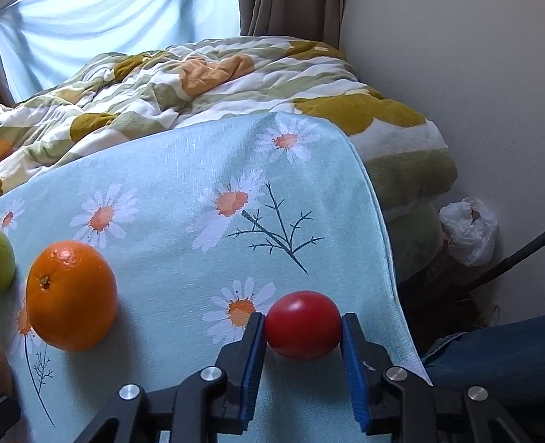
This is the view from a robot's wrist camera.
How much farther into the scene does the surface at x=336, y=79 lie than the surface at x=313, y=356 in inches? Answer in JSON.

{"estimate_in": 20.0}

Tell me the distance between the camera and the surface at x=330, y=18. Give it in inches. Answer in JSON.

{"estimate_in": 37.6}

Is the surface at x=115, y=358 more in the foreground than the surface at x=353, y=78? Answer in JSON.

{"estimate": true}

